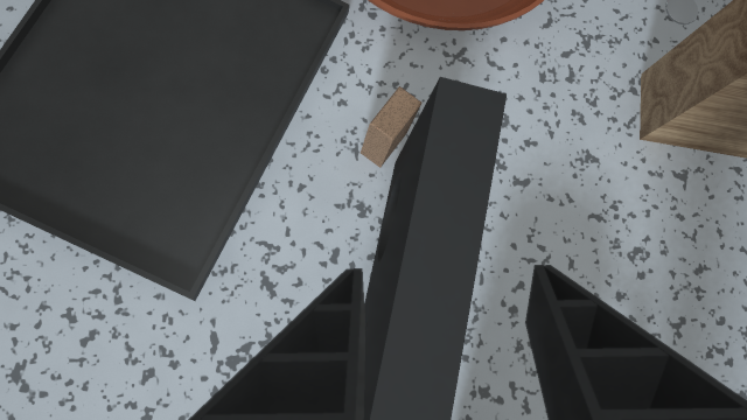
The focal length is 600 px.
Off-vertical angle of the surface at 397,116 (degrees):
90
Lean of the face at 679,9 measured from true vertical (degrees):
90
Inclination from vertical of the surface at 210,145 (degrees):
90
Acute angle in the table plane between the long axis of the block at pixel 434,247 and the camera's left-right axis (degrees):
78
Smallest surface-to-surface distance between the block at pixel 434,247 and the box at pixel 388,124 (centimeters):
0.5
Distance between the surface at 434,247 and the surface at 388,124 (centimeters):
10.9
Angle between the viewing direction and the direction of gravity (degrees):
15
